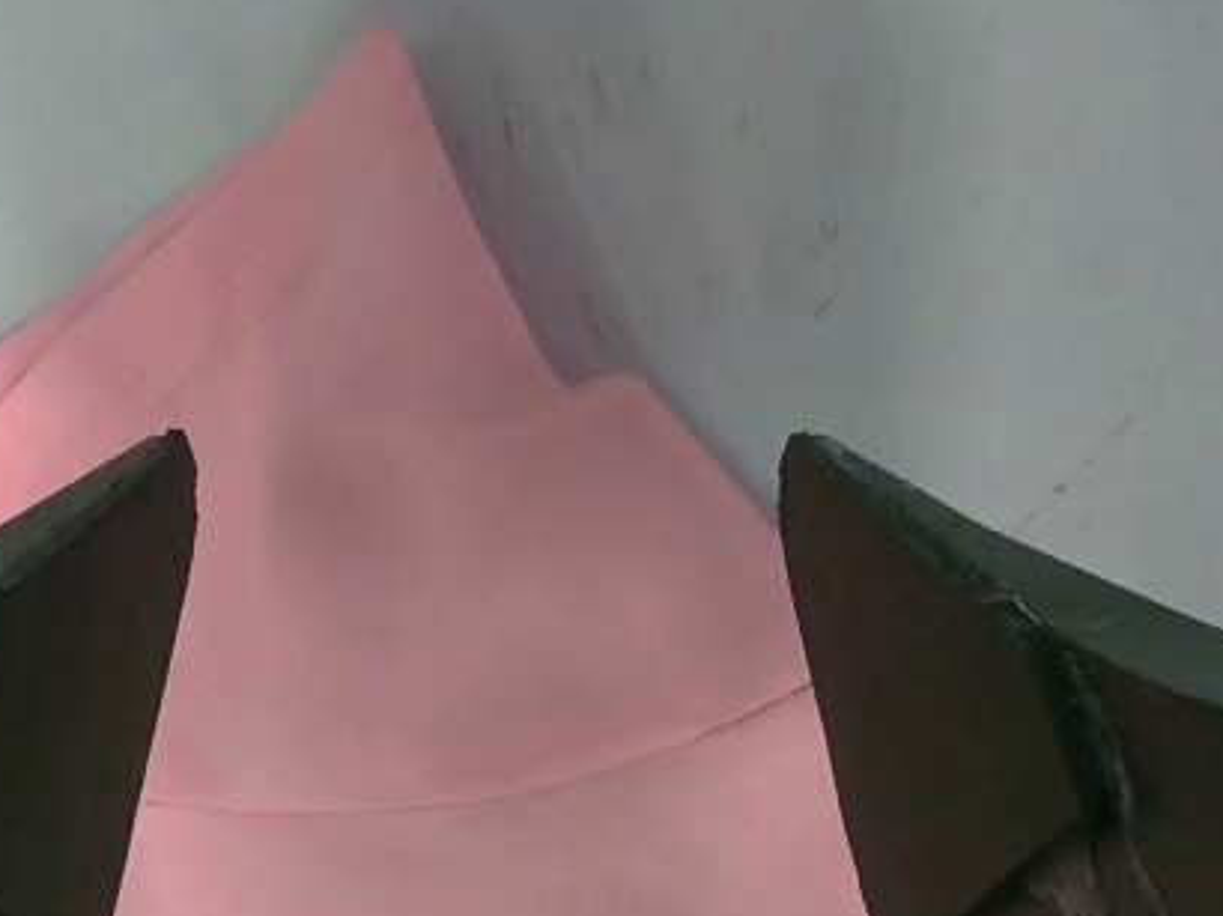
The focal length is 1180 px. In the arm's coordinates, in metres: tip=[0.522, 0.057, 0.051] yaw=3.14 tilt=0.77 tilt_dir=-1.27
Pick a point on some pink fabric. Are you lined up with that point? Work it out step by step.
Pink fabric: pixel (490, 777)
Spot straight below the gripper: (539, 389)
Gap right in the image ≈ -0.009 m
Gap up in the image ≈ -0.069 m
Image right, in the arm's axes = (cos(yaw), sin(yaw)) = (cos(3.14), sin(3.14)) = (-1.000, 0.002)
Image up, in the arm's axes = (-sin(yaw), cos(yaw)) = (-0.002, -1.000)
Move = gap right × image right + gap up × image up = -0.009 × (-1.000, 0.002) + (-0.069) × (-0.002, -1.000) = (0.009, 0.069) m
Target = tip + move = (0.522, 0.057) + (0.009, 0.069) = (0.531, 0.126) m
Distance to move = √(0.009² + 0.069²) = 0.070 m
Lined up (within 0.02 m)? 0.070 ≥ 0.02, so no
